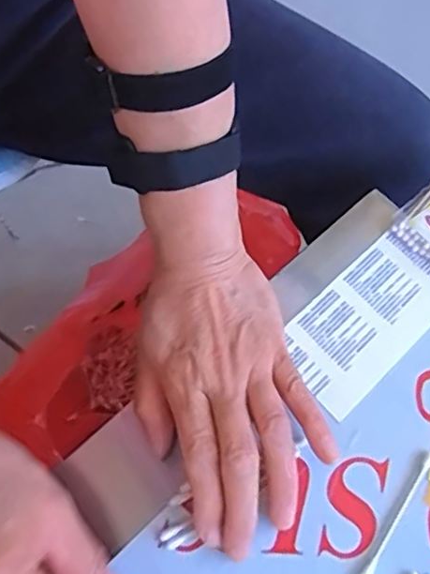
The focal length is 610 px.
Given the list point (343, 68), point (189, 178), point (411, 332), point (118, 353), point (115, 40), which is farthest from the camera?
point (118, 353)

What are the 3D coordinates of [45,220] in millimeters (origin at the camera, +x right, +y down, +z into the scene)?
(-260, -107, 969)

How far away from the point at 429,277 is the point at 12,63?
1.020 feet

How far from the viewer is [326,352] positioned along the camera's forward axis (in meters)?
0.37

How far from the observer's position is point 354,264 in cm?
38.9

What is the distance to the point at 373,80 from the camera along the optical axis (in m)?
0.44

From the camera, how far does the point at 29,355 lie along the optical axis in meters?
0.64

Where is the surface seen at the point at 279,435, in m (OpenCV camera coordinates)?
(0.034, 0.072, 0.330)

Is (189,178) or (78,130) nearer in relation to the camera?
(189,178)

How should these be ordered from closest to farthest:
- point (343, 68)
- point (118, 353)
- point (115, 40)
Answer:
point (115, 40), point (343, 68), point (118, 353)

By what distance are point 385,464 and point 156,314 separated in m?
0.15

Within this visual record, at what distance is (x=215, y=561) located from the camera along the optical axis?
1.129ft

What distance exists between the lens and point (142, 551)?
0.35 metres

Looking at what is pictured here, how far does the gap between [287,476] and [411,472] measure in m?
0.07

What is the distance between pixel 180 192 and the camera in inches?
12.79

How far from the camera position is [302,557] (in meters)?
0.34

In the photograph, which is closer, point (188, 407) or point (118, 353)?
point (188, 407)

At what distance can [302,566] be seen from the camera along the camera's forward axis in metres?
0.34

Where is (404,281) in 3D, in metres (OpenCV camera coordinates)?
(0.118, -0.004, 0.381)

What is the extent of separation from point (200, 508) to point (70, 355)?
340mm

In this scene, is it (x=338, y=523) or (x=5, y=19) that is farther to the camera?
(x=5, y=19)

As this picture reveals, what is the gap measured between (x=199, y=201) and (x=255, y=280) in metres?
0.07

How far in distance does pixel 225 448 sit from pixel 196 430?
17mm
